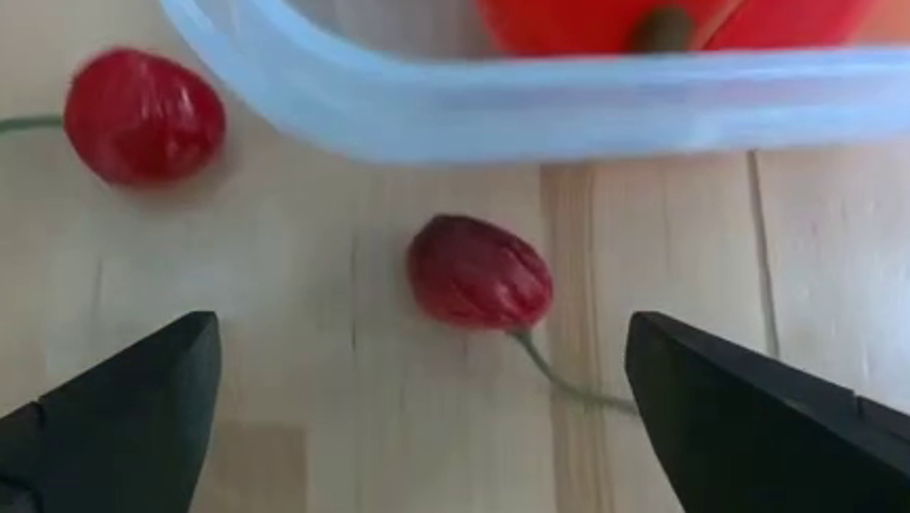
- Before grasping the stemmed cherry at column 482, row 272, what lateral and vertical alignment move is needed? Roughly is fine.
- Right by 0.01 metres and up by 0.01 metres.
